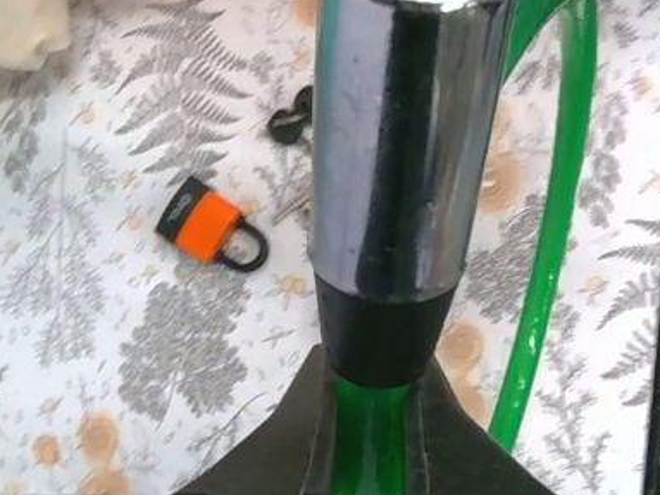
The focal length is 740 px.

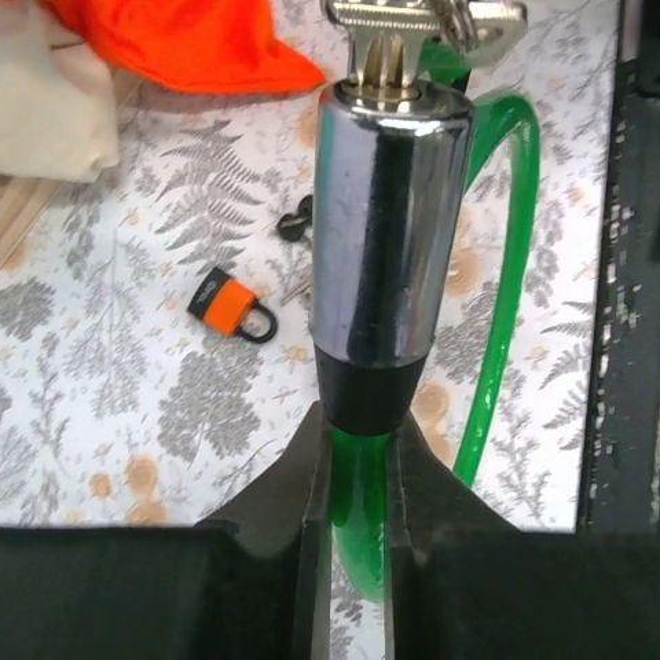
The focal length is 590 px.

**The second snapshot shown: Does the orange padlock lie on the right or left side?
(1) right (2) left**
2

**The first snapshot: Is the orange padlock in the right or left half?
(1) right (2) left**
2

